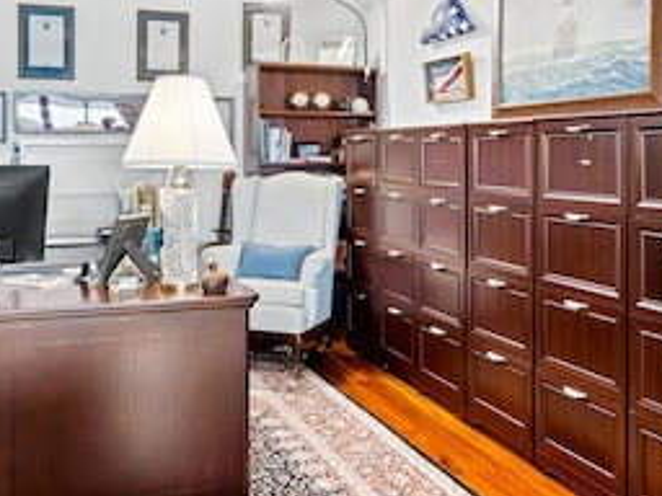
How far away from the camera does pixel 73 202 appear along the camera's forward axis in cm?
512

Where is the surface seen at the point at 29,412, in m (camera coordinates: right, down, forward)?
(-0.91, 0.49, 2.35)

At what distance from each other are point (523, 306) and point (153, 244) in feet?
5.30

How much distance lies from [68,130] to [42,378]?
3077mm

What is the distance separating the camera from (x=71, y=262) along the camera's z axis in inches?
201

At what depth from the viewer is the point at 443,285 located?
3905mm

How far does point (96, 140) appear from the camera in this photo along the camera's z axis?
5143mm

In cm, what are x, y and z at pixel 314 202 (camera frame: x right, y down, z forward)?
(-12, -30, 483)

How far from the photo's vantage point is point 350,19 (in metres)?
5.65

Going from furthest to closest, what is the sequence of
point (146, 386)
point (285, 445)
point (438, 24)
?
point (438, 24)
point (285, 445)
point (146, 386)

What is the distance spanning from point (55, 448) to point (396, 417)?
6.14 ft

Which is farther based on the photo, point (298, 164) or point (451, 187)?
point (298, 164)

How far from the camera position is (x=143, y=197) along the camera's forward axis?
444cm

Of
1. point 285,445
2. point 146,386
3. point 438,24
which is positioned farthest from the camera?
point 438,24

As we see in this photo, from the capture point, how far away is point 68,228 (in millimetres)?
5102

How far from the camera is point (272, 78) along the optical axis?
17.4 ft

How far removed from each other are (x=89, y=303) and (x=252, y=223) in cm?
269

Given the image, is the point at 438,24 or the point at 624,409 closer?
the point at 624,409

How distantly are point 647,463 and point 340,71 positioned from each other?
3.45m

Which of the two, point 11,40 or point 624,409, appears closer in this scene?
point 624,409

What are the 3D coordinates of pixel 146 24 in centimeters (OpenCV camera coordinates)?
(-130, -157, 519)

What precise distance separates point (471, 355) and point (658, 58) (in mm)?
1535

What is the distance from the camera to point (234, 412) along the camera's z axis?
8.54 ft
